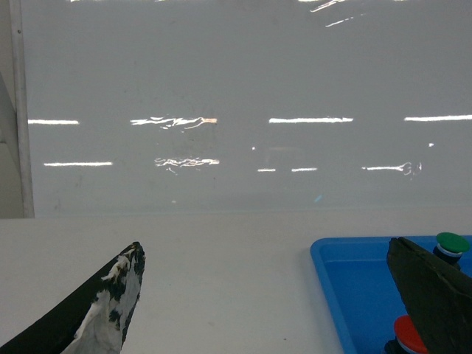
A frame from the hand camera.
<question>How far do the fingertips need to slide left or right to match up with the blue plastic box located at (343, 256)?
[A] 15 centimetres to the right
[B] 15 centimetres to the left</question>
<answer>[A]</answer>
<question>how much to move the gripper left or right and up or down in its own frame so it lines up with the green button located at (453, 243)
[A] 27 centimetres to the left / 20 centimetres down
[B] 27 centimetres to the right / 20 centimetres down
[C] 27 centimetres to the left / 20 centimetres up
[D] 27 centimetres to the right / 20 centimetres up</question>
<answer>[B]</answer>
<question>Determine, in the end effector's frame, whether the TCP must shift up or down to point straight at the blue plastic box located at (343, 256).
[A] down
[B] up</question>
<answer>[A]</answer>
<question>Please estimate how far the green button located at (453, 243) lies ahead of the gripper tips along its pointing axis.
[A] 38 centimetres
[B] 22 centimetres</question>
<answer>[B]</answer>
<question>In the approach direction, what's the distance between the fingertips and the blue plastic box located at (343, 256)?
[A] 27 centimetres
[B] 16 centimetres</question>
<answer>[A]</answer>
